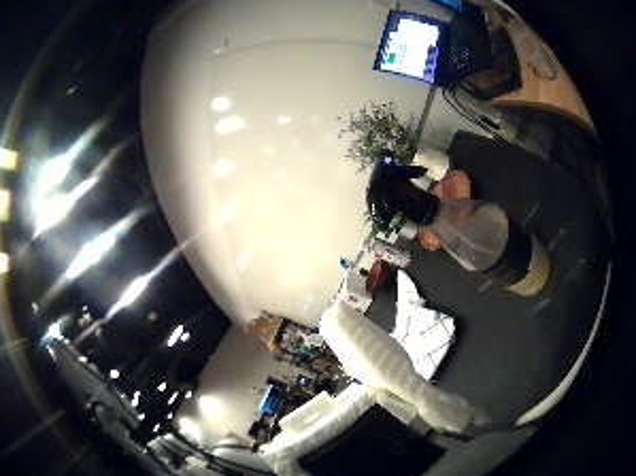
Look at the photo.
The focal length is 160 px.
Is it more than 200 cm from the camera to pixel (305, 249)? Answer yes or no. No
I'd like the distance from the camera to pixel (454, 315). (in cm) 26.4 cm
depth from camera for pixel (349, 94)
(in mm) 539 mm
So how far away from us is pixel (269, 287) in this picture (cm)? 192.5 cm
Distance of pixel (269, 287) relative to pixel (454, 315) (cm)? 194.3 cm
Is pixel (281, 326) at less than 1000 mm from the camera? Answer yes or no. No
